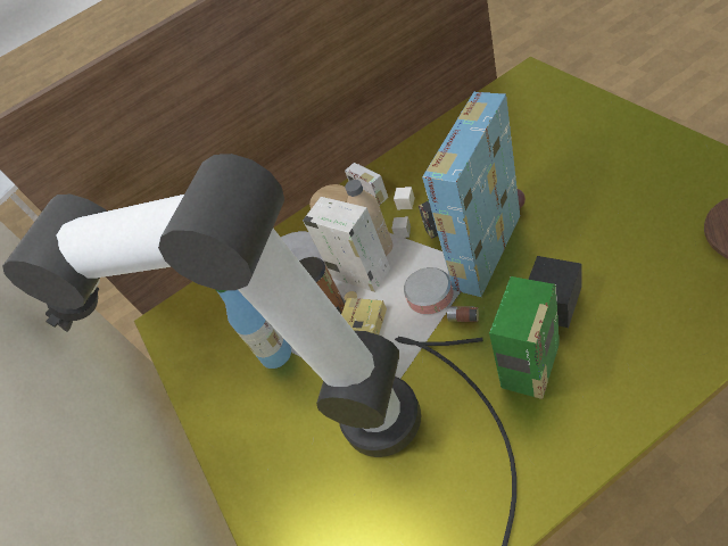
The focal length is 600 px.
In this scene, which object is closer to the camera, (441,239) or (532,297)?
(532,297)

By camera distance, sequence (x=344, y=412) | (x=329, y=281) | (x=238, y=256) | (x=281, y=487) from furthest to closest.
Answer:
(x=329, y=281) > (x=281, y=487) > (x=344, y=412) > (x=238, y=256)

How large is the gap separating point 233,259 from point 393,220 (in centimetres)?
68.3

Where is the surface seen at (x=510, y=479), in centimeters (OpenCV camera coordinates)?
(20.7, 29.3, 84.9)

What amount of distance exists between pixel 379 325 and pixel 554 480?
384 mm

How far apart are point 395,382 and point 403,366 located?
6.0 centimetres

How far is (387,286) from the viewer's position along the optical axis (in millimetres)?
1127

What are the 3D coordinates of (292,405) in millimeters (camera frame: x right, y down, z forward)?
(-122, 227, 1024)

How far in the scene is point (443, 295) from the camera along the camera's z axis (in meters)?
1.03

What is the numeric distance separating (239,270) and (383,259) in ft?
1.80

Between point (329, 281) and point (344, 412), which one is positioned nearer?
point (344, 412)

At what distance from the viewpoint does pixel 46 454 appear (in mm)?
636

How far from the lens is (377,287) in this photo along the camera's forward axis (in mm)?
1126

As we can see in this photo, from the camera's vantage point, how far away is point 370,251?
1.07 m

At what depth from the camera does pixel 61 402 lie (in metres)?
0.76

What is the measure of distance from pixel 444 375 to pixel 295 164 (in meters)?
0.70

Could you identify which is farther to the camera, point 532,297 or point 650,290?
point 650,290

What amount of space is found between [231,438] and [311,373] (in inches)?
6.78

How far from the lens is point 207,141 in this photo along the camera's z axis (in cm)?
129.1

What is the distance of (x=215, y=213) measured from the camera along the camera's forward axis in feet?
1.89

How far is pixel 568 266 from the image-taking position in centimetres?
96.3

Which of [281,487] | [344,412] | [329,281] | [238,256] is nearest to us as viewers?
[238,256]

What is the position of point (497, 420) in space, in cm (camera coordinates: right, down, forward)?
(20.1, 22.1, 89.9)
